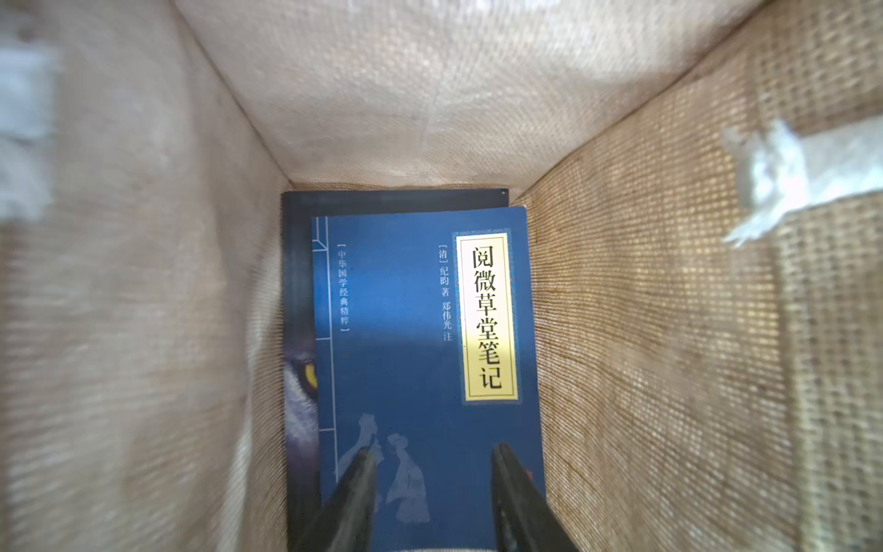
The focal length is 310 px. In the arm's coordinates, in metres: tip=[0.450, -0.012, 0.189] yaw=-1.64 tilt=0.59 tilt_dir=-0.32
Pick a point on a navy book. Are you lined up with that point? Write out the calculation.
Navy book: at (410, 359)
Going straight down, the gripper lands at: (409, 390)
Offset right in the picture ≈ 0.001 m
Offset up in the picture ≈ 0.016 m
Picture right, in the arm's axes = (cos(yaw), sin(yaw)) = (cos(-1.64), sin(-1.64)) = (-0.069, -0.998)
Picture up, in the arm's axes = (-sin(yaw), cos(yaw)) = (0.998, -0.069)
Move = offset right * picture right + offset up * picture up = 0.001 * (-0.069, -0.998) + 0.016 * (0.998, -0.069) = (0.016, -0.002) m
Target = tip + move = (0.450, -0.012) + (0.016, -0.002) = (0.466, -0.014) m
Distance to move = sqrt(0.016^2 + (-0.002)^2) = 0.016 m
Lined up (within 0.02 m)? 0.016 < 0.02, so yes
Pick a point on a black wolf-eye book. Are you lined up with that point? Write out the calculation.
Black wolf-eye book: at (301, 382)
Going straight down, the gripper lands at: (409, 390)
Offset right in the picture ≈ -0.063 m
Offset up in the picture ≈ 0.004 m
Picture right, in the arm's axes = (cos(yaw), sin(yaw)) = (cos(-1.64), sin(-1.64)) = (-0.069, -0.998)
Picture up, in the arm's axes = (-sin(yaw), cos(yaw)) = (0.998, -0.069)
Move = offset right * picture right + offset up * picture up = -0.063 * (-0.069, -0.998) + 0.004 * (0.998, -0.069) = (0.008, 0.063) m
Target = tip + move = (0.450, -0.012) + (0.008, 0.063) = (0.458, 0.051) m
Distance to move = sqrt(0.008^2 + 0.063^2) = 0.064 m
Lined up (within 0.02 m)? 0.064 >= 0.02, so no
